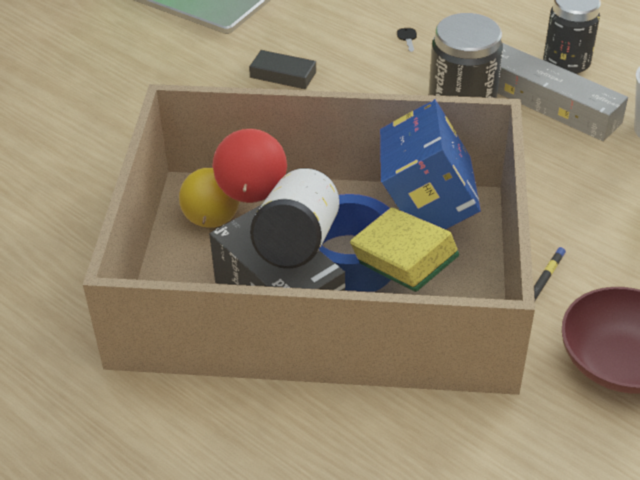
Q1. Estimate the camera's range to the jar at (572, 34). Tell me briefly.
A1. It's about 1345mm away.

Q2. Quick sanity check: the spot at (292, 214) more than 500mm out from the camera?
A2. yes

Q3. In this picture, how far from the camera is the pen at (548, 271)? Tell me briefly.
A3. Depth: 1135mm.

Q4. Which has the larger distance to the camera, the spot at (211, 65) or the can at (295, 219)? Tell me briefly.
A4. My answer is the spot at (211, 65).

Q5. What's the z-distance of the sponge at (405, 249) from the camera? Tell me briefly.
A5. Maybe 1028mm.

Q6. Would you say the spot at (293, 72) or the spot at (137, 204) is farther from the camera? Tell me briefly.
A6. That's the spot at (293, 72).

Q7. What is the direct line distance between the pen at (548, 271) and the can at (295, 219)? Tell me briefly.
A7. They're about 305mm apart.

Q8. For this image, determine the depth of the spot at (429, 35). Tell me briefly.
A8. Maybe 1461mm.

